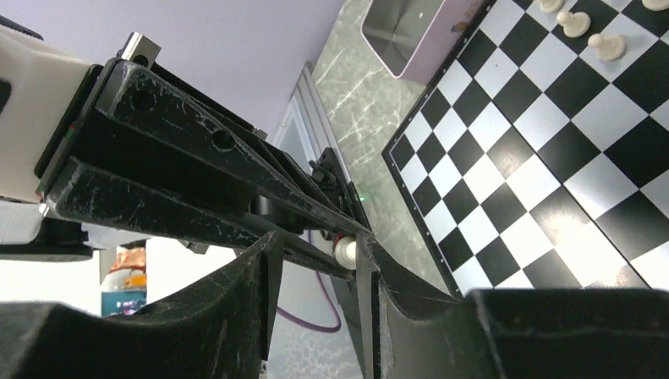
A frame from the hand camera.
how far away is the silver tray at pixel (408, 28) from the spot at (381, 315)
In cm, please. 42
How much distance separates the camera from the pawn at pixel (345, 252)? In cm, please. 16
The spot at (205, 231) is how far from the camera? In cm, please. 15
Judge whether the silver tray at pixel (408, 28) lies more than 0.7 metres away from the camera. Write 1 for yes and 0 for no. 0
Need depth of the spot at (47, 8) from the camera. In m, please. 0.50
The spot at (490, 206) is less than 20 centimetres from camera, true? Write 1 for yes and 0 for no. 0
